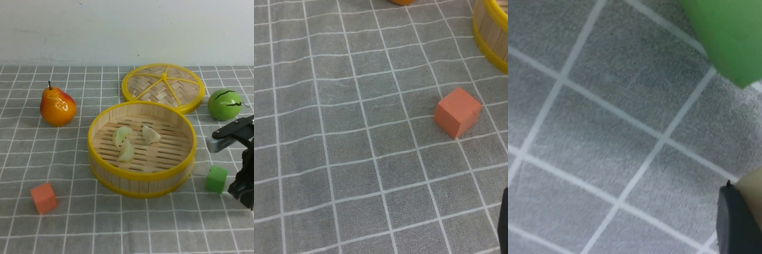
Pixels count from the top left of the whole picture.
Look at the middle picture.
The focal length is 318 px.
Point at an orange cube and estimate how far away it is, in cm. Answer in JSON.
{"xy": [457, 112], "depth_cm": 33.1}
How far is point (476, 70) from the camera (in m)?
0.41
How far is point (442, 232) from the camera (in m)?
0.30
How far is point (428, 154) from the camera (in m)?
0.34
